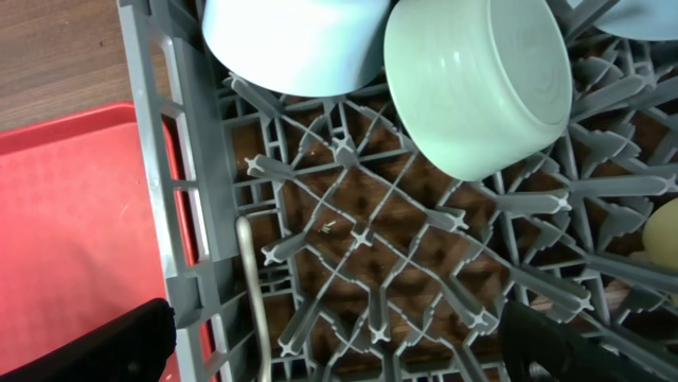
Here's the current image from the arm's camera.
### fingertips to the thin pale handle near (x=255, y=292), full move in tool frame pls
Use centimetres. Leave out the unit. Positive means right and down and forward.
(-6.0, +10.4, +12.8)

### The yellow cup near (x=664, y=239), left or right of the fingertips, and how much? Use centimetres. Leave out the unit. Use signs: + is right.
+20.2

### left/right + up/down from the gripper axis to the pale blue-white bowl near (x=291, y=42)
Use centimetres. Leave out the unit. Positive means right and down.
(-2.4, -6.7)

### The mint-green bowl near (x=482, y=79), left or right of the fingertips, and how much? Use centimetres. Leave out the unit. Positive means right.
+6.6

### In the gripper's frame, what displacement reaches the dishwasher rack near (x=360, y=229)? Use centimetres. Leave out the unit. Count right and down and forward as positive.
(+1.9, +7.1, +16.4)

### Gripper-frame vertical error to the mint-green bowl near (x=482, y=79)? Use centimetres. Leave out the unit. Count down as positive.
-5.3

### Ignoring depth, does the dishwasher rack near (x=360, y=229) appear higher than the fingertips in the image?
yes

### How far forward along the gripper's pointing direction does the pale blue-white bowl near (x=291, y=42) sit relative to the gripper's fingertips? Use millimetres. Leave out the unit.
125

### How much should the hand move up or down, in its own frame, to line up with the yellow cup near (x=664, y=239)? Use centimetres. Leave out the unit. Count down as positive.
+4.3

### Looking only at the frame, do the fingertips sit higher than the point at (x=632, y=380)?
yes

